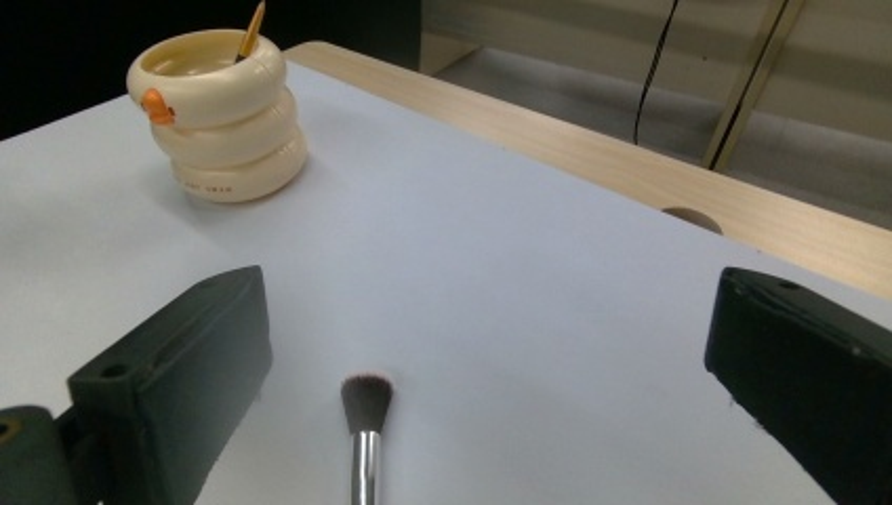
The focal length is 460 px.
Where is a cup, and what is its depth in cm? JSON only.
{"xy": [217, 104], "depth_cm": 28.8}
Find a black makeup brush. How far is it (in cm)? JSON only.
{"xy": [367, 390], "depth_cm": 21.8}
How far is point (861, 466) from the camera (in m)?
0.06
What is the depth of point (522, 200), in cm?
33.8
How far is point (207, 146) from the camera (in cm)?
30.5
